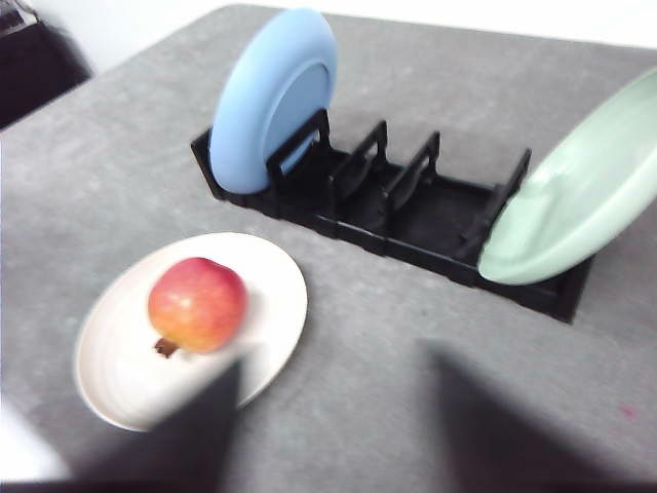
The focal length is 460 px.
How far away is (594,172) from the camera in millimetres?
375

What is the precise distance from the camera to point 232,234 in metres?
0.470

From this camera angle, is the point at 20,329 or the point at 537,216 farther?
the point at 20,329

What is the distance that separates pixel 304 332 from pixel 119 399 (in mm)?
157

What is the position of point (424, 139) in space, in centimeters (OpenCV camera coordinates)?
(10.9, -13.2, 57.9)

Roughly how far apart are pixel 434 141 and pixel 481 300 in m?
0.167

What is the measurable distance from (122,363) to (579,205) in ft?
1.308

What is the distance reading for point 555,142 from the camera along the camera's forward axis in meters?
0.534

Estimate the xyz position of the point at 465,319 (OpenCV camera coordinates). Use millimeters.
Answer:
(109, 63, 394)

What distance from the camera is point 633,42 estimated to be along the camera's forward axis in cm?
64.6

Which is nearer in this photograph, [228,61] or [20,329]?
[20,329]

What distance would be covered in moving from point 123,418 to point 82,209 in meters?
0.333

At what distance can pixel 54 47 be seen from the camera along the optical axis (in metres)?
1.571

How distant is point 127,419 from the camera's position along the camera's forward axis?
35.6cm

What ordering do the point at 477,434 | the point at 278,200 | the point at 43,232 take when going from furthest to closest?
the point at 43,232, the point at 278,200, the point at 477,434

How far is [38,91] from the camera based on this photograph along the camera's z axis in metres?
1.564

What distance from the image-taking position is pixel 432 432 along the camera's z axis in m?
0.098

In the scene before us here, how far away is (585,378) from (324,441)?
0.198m

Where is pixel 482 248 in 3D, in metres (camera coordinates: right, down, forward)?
(0.128, 0.002, 0.407)

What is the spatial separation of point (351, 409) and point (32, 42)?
1707 millimetres

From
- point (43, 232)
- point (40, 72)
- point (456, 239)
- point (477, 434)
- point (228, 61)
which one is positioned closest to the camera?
point (477, 434)

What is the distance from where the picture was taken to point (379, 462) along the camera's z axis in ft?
1.071

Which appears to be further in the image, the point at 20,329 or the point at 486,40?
the point at 486,40
